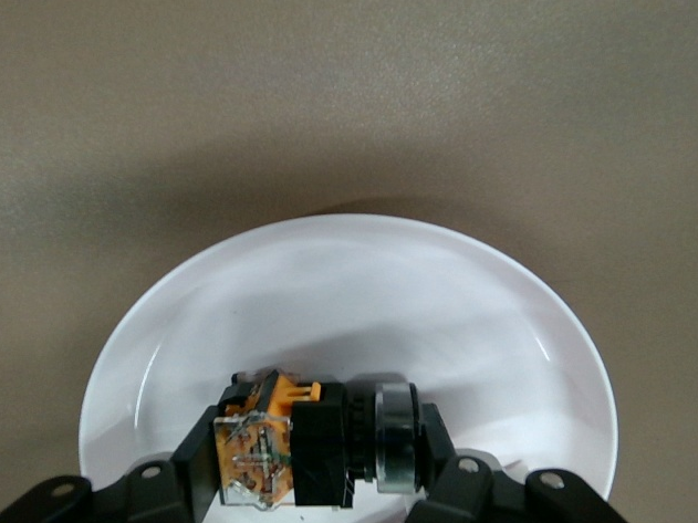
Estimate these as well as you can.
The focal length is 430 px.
Point to the orange switch.
(309,447)
